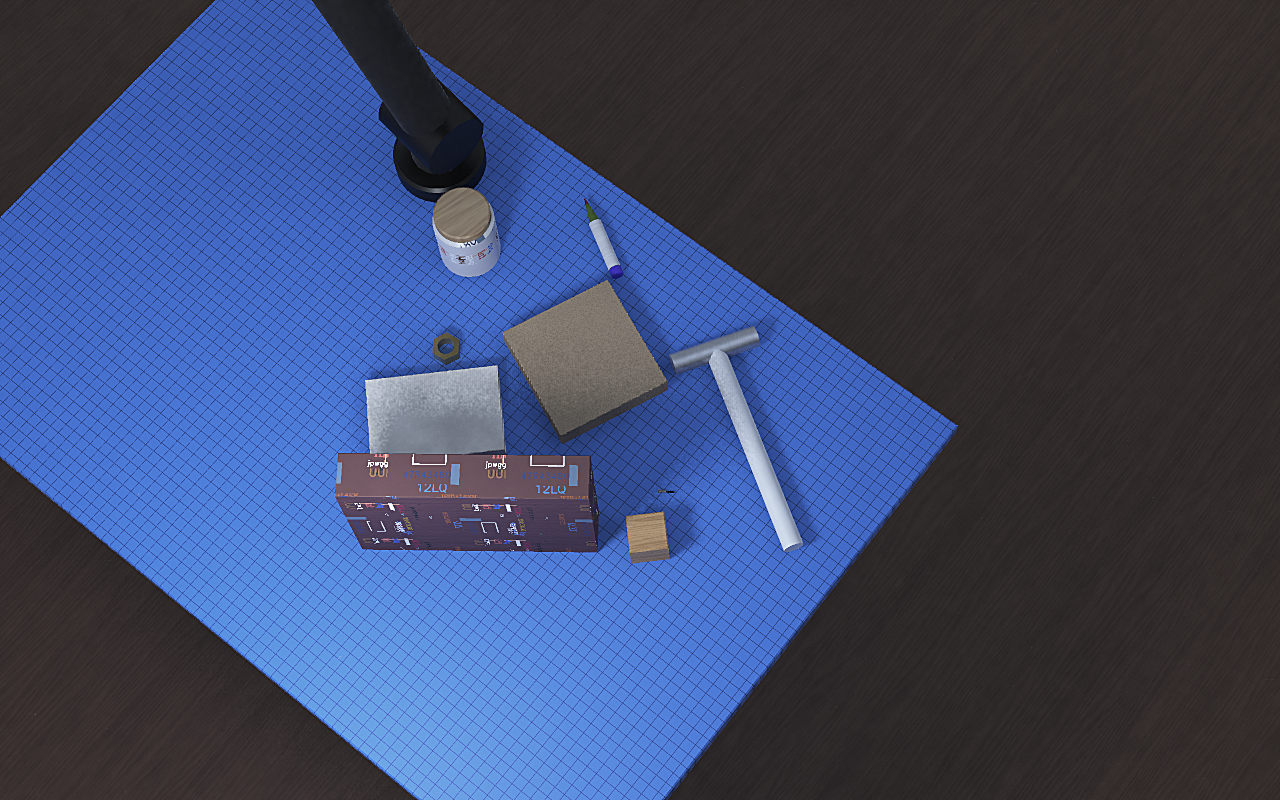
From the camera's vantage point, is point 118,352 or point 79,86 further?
point 79,86

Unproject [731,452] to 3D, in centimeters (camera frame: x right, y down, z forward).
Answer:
(11.1, 6.4, 250.2)

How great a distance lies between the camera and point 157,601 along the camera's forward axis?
3.113 m

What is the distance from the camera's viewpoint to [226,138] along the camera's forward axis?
267.9cm

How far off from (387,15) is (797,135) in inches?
49.08

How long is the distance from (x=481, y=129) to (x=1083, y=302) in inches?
45.11

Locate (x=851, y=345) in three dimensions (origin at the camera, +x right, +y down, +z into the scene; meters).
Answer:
(0.332, -0.085, 3.232)

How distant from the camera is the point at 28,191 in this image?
2.659 meters

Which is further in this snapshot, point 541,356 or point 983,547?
point 983,547

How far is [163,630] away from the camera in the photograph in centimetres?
309.6

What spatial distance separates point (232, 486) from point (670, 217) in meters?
1.060

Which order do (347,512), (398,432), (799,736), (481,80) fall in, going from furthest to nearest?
(481,80) → (799,736) → (398,432) → (347,512)

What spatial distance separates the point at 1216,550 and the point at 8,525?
1.837 meters

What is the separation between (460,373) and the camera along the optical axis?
99.25 inches

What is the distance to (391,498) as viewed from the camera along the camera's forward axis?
228.6 centimetres

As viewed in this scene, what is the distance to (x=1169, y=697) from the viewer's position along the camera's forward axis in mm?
3016

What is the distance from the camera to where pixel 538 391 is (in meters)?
2.506
